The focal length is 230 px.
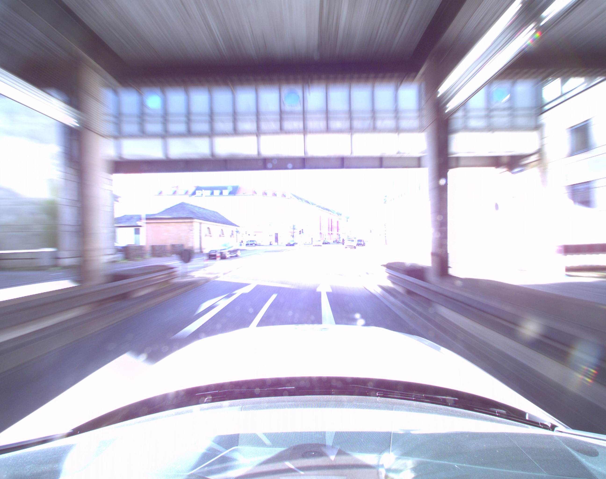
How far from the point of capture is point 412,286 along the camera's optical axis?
5.06 metres

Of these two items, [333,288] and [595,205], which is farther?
[595,205]

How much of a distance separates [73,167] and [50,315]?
3.03 metres

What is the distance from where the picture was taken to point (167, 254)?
1959cm

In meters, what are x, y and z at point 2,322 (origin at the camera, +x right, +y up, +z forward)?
(-4.24, -1.16, 3.16)

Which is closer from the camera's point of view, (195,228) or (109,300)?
(109,300)

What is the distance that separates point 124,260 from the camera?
49.3ft

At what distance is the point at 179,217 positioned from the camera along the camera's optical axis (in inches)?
911

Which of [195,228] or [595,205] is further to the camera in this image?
[195,228]

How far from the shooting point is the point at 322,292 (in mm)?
6431

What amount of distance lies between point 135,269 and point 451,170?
8.25 m

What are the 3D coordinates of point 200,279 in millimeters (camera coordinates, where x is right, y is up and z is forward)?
(-3976, -1525, 8442)

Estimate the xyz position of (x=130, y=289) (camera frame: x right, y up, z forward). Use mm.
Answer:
(-4245, -1205, 5431)

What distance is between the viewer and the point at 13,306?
3.28 metres

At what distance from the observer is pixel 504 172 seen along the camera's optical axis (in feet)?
45.2

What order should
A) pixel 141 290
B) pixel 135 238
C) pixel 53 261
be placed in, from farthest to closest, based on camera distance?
1. pixel 135 238
2. pixel 53 261
3. pixel 141 290

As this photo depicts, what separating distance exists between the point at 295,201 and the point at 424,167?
71.5 m

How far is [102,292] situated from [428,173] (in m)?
7.47

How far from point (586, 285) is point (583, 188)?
32.2 ft

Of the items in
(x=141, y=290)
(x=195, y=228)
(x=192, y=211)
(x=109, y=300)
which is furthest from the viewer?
(x=192, y=211)

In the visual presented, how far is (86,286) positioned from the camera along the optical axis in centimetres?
447

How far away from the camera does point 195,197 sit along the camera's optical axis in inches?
2675

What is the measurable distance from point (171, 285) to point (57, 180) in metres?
10.0
